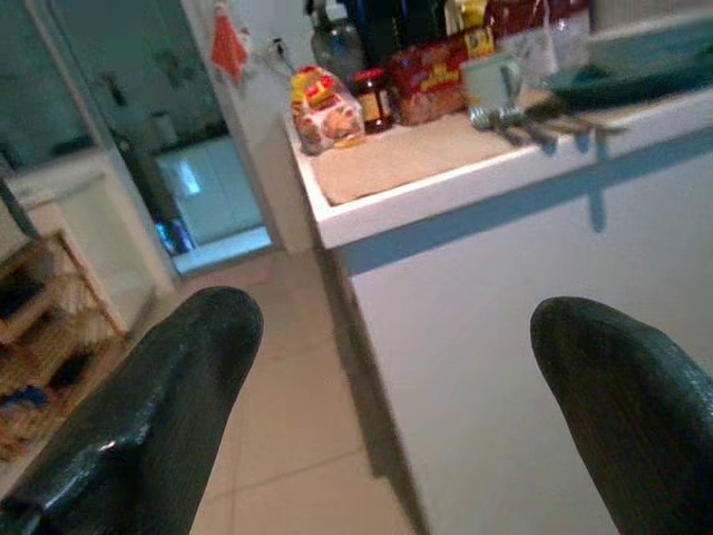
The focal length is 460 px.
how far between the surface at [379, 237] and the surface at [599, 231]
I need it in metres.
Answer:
0.265
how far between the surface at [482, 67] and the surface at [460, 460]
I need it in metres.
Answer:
0.567
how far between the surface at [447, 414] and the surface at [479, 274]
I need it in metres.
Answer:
0.200
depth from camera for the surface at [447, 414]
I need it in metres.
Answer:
0.594
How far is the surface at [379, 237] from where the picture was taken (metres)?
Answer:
0.476
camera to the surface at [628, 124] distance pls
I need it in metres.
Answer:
0.469
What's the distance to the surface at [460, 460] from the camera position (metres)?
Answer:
0.634
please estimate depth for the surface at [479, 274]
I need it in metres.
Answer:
0.518
